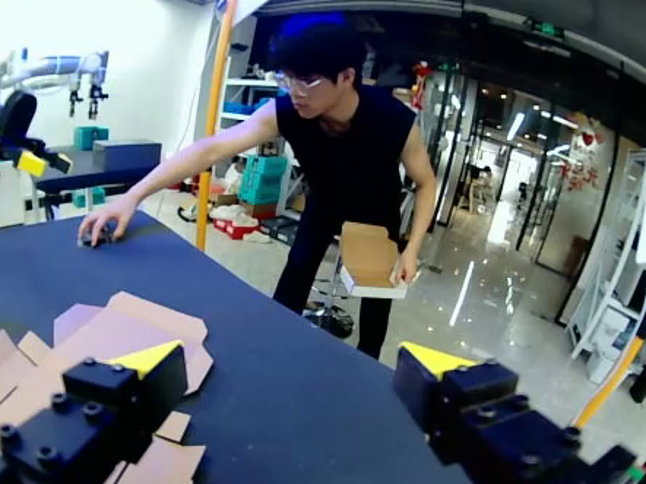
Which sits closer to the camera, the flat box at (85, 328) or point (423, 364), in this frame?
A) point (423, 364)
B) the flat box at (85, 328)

A)

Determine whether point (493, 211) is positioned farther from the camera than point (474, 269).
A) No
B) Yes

B)

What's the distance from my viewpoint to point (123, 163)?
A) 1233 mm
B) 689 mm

A)

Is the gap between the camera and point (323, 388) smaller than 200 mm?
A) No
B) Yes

A)

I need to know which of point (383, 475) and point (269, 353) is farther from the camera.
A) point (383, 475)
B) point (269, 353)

B)

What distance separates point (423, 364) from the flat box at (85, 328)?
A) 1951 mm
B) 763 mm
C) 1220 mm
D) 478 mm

D)

